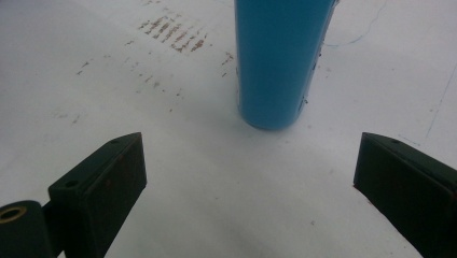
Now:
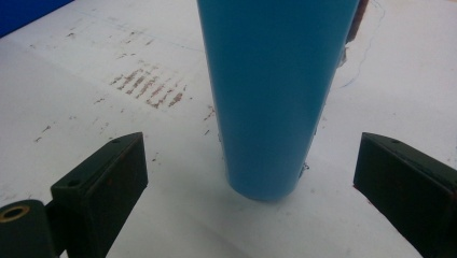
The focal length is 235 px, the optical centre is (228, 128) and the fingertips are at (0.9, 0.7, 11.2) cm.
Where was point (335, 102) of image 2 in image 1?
[342, 56]
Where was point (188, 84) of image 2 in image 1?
[208, 32]
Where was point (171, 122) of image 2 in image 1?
[193, 64]
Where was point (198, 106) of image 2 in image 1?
[217, 53]
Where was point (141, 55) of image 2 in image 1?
[166, 3]
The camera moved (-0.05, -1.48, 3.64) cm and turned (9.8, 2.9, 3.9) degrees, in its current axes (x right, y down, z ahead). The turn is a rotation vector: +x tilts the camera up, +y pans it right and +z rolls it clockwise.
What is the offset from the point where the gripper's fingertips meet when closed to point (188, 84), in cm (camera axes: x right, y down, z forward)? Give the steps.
In image 1: (208, 32)
Lens distortion: small
With the camera's turn undone = (208, 32) rotated by (-9.8, -2.9, -3.9) degrees = (192, 78)
Shift in y = 78 - 84 = -6 px, too small to triangulate
Estimated depth: about 24.2 cm
Right of the camera = (x - centre x) * depth / focal length = (188 - 228) * 24.2 / 235 = -4.1 cm
Down from the camera = (y - centre y) * depth / focal length = (84 - 128) * 24.2 / 235 = -4.5 cm
From the fingertips = (right, down, depth) - fingertips = (-4.1, -4.5, 24.2) - (0.9, 0.7, 11.2) = (-5.0, -5.2, 13.0) cm
Is that point where the fingertips would close? no
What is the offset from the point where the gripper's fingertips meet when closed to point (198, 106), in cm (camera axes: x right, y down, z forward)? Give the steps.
In image 1: (217, 53)
Lens distortion: small
With the camera's turn undone = (217, 53) rotated by (-9.8, -2.9, -3.9) degrees = (202, 96)
Shift in y = 96 - 106 = -10 px
Pixels from centre = 96 - 128 = -32 px
Depth = (focal length * move down - pixels from centre * move ahead) / shift = (235 * (-1.48) - (-32) * 3.64) / (-10) = (-347.8 - (-116.48)) / (-10) = -231.32 / (-10) = 23.1 cm
Right of the camera = (x - centre x) * depth / focal length = (198 - 228) * 23.1 / 235 = -2.9 cm
Down from the camera = (y - centre y) * depth / focal length = (106 - 128) * 23.1 / 235 = -2.2 cm
From the fingertips = (right, down, depth) - fingertips = (-2.9, -2.2, 23.1) - (0.9, 0.7, 11.2) = (-3.8, -2.9, 11.9) cm
Is that point where the fingertips would close? no
